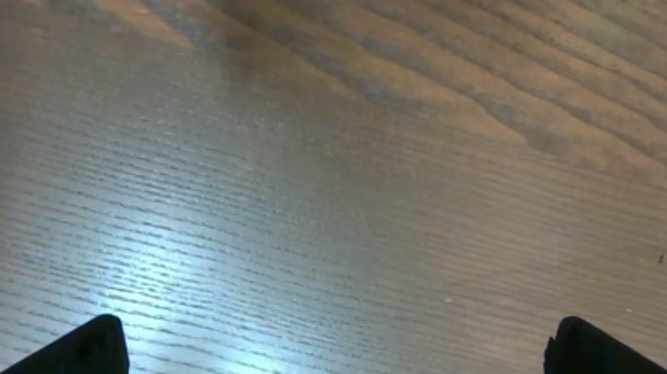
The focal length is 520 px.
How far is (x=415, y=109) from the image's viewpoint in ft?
0.792

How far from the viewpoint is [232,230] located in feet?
0.786

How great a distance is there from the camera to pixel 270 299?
0.249m

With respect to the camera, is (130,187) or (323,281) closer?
(130,187)

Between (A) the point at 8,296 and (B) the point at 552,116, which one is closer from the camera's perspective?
(A) the point at 8,296

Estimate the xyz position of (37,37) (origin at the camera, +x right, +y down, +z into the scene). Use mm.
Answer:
(-122, -62, 211)

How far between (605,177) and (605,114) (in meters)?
0.032

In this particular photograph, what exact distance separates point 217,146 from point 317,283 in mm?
80

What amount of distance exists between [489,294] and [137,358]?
0.173m

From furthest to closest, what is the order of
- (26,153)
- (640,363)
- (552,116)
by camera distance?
(552,116) > (26,153) > (640,363)

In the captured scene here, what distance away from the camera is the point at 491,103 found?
24.7cm

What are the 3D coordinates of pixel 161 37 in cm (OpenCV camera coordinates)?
(-7.3, -6.4, 21.9)

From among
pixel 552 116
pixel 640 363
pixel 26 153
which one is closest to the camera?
pixel 640 363

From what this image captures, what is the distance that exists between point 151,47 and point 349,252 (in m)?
0.128

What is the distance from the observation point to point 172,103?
0.224 m

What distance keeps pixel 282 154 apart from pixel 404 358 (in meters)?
0.120

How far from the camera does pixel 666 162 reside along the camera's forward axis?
267 millimetres

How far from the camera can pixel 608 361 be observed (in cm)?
7.6

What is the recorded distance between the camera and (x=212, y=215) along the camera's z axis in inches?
9.33

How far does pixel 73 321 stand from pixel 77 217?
1.91 inches

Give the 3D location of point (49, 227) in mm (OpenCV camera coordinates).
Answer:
(-124, 17, 227)

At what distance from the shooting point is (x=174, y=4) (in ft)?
0.711
